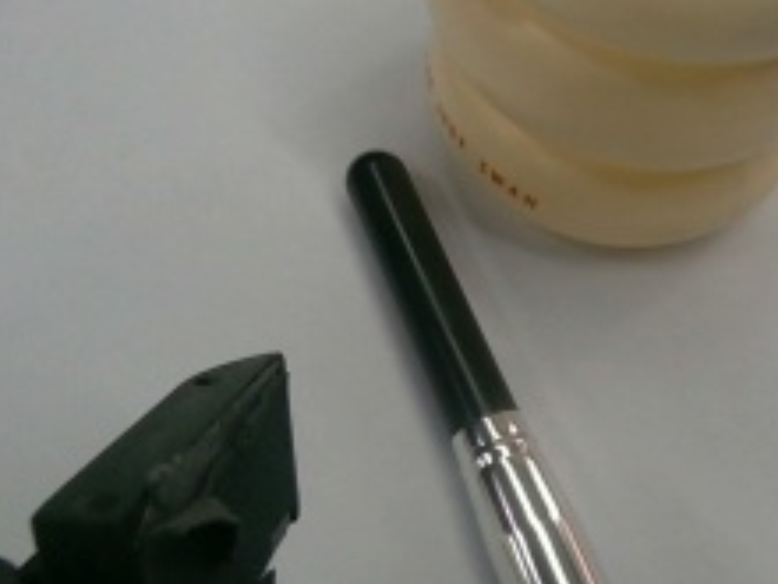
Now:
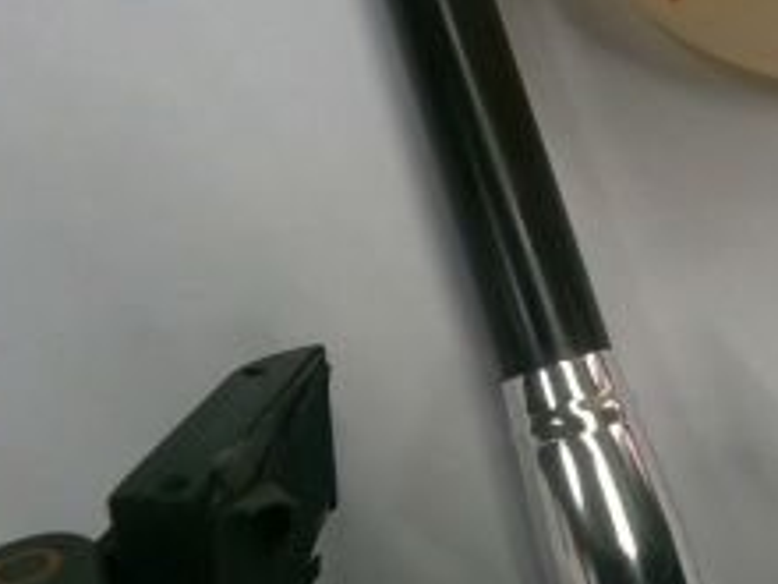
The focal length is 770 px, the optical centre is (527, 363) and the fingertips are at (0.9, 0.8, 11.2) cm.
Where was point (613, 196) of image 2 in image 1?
[513, 322]
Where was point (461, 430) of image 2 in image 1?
[425, 486]
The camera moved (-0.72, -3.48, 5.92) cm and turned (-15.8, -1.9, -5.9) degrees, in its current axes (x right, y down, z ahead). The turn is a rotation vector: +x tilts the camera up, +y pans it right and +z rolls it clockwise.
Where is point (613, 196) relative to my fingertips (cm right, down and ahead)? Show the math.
Match in image 1: (513, 322)
Lens distortion: small
With the camera's turn undone = (513, 322) rotated by (15.8, 1.9, 5.9) degrees = (555, 101)
Shift in y = 101 - 196 = -95 px
Pixels from centre = 101 - 363 = -262 px
Depth = (focal length * move down - pixels from centre * move ahead) / shift = (770 * (-3.48) - (-262) * 5.92) / (-95) = (-2679.6 - (-1551.04)) / (-95) = -1128.56 / (-95) = 11.9 cm
Right of the camera = (x - centre x) * depth / focal length = (613 - 527) * 11.9 / 770 = 1.3 cm
Down from the camera = (y - centre y) * depth / focal length = (196 - 363) * 11.9 / 770 = -2.6 cm
Offset = (right, down, depth) - fingertips = (1.3, -2.6, 11.9) - (0.9, 0.8, 11.2) = (0.4, -3.4, 0.7) cm
If I closed now, would that point be between the fingertips? no
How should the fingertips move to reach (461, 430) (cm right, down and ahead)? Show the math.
Match in image 1: (425, 486)
Lens distortion: small
With the camera's turn undone = (425, 486) rotated by (15.8, 1.9, 5.9) degrees = (450, 263)
Shift in y = 263 - 430 = -167 px
Pixels from centre = 263 - 363 = -100 px
Depth = (focal length * move down - pixels from centre * move ahead) / shift = (770 * (-3.48) - (-100) * 5.92) / (-167) = (-2679.6 - (-592)) / (-167) = -2087.6 / (-167) = 12.5 cm
Right of the camera = (x - centre x) * depth / focal length = (461 - 527) * 12.5 / 770 = -1.1 cm
Down from the camera = (y - centre y) * depth / focal length = (430 - 363) * 12.5 / 770 = 1.1 cm
Offset = (right, down, depth) - fingertips = (-1.1, 1.1, 12.5) - (0.9, 0.8, 11.2) = (-2.0, 0.3, 1.3) cm
If I closed now, would that point be between the fingertips? maybe
